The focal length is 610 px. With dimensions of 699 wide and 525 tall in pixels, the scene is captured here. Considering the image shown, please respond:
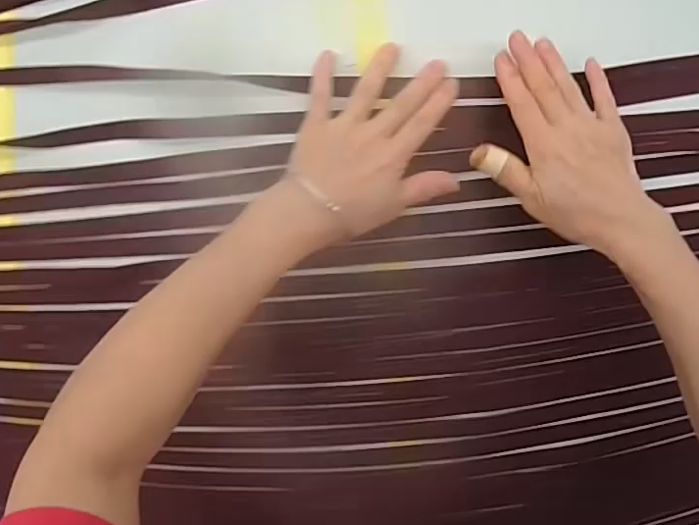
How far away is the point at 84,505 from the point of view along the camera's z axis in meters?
0.27

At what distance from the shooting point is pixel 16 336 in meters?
0.45

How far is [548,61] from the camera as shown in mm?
378

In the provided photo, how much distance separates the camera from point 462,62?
1.361 feet
